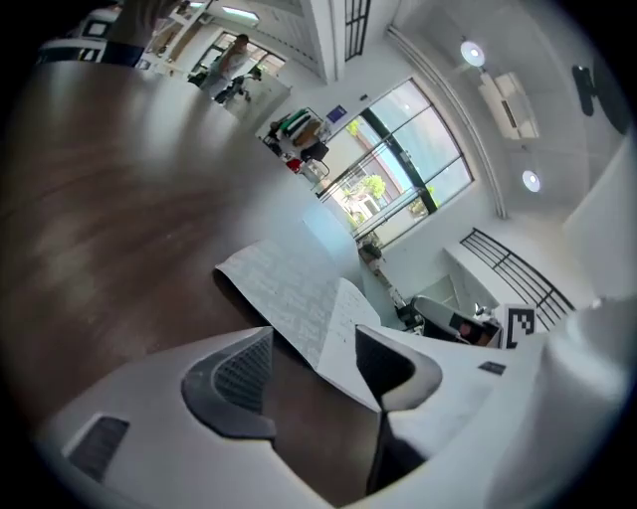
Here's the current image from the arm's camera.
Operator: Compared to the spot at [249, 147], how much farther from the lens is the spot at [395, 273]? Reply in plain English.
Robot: 4.3 m behind.
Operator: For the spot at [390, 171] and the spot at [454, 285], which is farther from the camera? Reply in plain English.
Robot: The spot at [454, 285], by depth.
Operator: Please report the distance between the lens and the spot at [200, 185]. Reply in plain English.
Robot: Depth: 0.2 m.
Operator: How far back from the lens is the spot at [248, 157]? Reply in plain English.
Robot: Looks like 0.3 m.
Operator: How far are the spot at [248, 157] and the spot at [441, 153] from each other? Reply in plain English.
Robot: They're about 5.5 m apart.
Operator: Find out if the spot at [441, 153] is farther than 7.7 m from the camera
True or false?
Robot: false
